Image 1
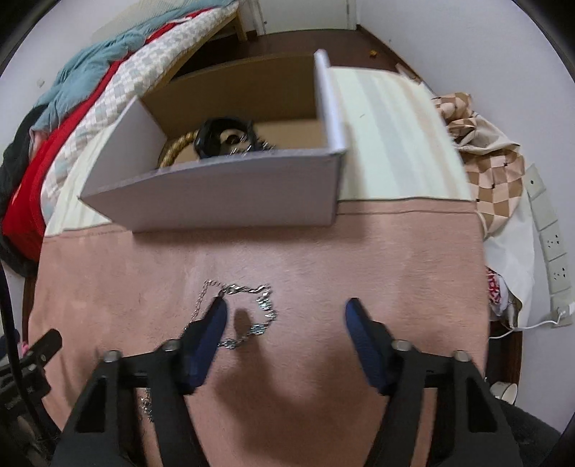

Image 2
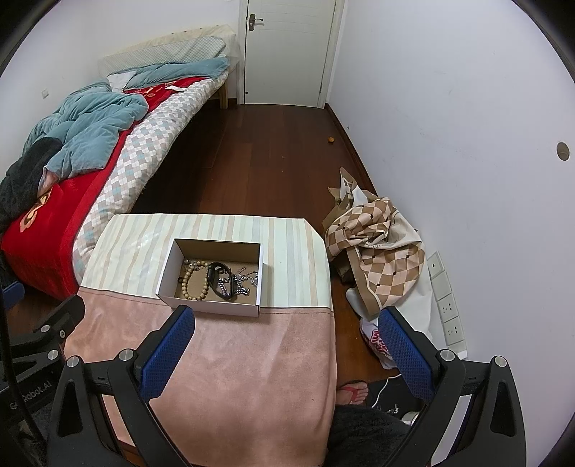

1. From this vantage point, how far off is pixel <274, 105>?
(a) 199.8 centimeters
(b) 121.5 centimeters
(a)
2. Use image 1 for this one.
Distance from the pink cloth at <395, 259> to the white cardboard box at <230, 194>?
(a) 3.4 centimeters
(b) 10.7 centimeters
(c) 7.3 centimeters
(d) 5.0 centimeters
(b)
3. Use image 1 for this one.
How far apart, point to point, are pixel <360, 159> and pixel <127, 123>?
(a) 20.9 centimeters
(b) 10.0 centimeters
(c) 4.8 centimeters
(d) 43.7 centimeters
(a)
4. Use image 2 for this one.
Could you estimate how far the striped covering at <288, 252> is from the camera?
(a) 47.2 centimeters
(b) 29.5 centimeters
(a)
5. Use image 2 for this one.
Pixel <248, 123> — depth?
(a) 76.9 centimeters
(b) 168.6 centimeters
(b)
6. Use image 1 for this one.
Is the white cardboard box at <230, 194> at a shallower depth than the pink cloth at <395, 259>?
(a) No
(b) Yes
(b)
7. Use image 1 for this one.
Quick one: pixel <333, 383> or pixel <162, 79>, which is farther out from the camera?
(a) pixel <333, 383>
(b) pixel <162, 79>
(b)
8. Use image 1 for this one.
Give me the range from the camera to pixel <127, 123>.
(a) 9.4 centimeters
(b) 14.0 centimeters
(b)
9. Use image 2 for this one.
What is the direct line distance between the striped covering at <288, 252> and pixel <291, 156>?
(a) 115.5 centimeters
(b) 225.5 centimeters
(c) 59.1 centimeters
(a)
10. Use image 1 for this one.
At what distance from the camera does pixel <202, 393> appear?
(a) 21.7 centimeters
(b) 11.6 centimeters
(b)
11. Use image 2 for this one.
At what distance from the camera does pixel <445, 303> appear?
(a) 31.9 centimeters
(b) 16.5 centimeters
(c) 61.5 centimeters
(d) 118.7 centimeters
(c)
